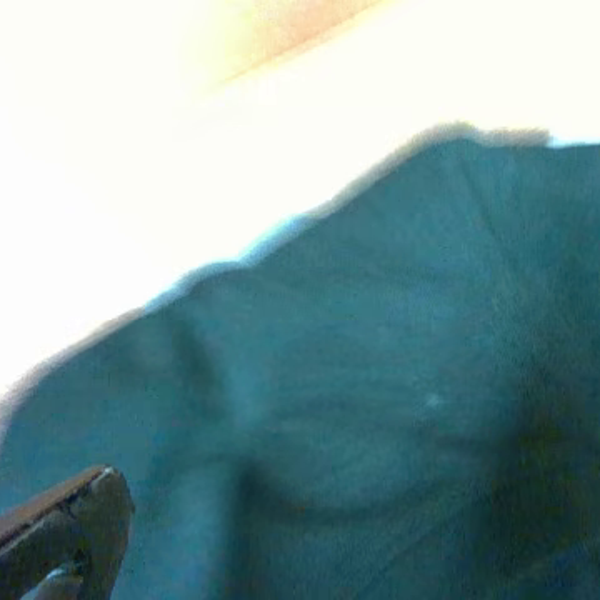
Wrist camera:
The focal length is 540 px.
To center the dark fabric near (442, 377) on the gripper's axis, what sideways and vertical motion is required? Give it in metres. right: 0.031 m / down: 0.081 m
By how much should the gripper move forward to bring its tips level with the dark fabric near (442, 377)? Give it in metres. 0.164 m
